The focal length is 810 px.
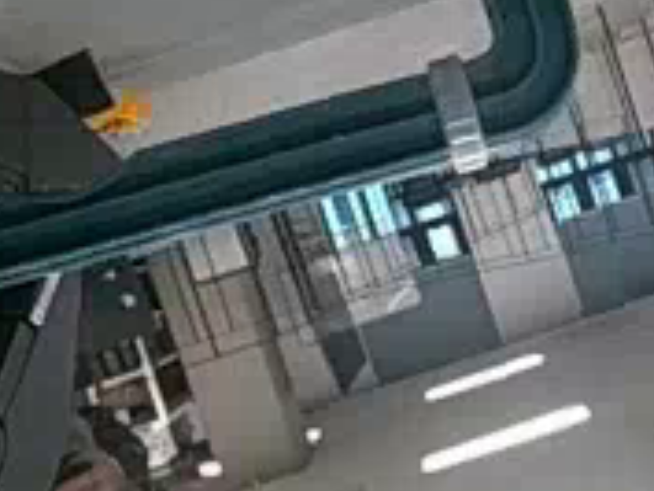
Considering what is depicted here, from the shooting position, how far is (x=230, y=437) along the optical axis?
699.7 centimetres

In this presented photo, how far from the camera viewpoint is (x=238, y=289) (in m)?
6.926

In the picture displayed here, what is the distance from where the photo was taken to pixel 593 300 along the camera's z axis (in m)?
8.245

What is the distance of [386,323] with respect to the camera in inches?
336.85

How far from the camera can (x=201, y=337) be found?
6984 millimetres

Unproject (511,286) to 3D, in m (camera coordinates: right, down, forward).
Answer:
(1.972, 0.435, 8.368)

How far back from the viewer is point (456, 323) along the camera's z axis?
333.20 inches

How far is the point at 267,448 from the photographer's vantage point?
6.962 metres

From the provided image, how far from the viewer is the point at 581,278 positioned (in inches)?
324.83

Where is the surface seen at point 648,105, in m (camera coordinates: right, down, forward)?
(2.051, -0.903, 4.861)

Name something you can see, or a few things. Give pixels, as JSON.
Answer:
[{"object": "handle", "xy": [511, 1]}]
